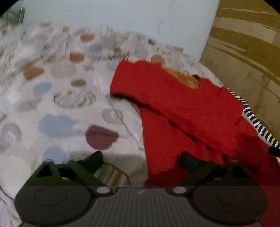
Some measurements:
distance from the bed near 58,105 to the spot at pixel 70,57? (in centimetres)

About 21.7 centimetres

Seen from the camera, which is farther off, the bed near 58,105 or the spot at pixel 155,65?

The spot at pixel 155,65

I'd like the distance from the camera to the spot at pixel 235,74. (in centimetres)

About 84.4 centimetres

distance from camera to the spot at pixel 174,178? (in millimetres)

About 133 millimetres

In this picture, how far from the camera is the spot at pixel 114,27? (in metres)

About 1.022 metres

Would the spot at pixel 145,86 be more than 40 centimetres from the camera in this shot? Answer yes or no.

No

